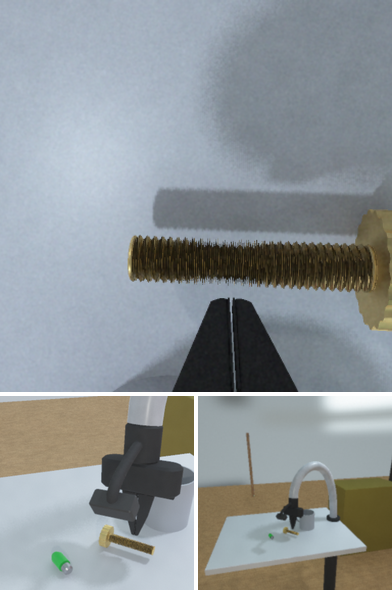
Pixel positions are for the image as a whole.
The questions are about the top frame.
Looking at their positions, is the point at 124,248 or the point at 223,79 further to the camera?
the point at 124,248

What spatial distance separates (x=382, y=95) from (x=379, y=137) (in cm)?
1.4

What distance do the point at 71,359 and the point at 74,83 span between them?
0.424 ft

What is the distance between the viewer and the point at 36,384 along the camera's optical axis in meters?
0.220

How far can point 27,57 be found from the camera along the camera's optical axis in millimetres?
145

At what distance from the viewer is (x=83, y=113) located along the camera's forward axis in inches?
5.99

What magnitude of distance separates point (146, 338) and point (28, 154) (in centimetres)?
9.4

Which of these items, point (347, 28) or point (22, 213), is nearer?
point (347, 28)

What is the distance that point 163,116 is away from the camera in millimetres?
151

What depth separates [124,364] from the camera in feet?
0.685

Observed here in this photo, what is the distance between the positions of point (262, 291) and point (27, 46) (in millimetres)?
122

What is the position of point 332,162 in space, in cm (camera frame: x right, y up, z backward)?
(4.5, 1.1, -15.4)

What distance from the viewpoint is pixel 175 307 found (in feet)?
0.622

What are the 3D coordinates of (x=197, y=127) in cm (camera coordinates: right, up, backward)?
(0.0, 2.2, -15.2)

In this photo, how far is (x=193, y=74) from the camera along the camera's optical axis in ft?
0.471

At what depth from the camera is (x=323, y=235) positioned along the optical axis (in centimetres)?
16.8
